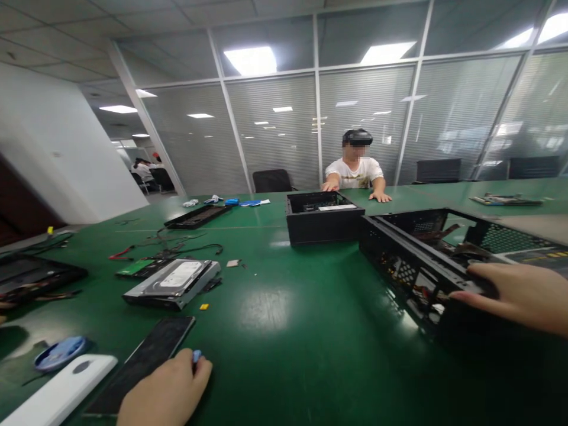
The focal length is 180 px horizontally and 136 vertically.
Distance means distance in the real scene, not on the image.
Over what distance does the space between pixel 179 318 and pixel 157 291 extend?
10.0cm

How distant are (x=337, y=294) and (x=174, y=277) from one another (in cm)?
41.4

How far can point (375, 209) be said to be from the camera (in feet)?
5.29

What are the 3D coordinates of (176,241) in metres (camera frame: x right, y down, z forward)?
(-0.472, 0.170, 0.853)

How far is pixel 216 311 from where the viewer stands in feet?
1.41

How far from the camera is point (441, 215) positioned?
0.56 metres

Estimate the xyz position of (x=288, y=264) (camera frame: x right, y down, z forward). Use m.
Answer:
(0.014, 0.217, 0.575)

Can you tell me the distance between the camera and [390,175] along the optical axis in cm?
260.3

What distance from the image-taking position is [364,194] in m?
1.57

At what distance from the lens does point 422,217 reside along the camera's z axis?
563 millimetres

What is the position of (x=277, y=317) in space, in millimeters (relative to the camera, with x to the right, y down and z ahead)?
(-13, 300, 388)

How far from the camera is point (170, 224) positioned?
101.7cm

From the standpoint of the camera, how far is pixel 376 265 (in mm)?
512

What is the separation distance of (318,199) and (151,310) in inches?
31.71

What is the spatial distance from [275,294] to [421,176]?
261.0cm

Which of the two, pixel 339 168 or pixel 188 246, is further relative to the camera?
pixel 339 168

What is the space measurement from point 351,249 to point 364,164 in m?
1.22

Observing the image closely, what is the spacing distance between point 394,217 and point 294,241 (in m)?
0.35

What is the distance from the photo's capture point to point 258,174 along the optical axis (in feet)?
8.29
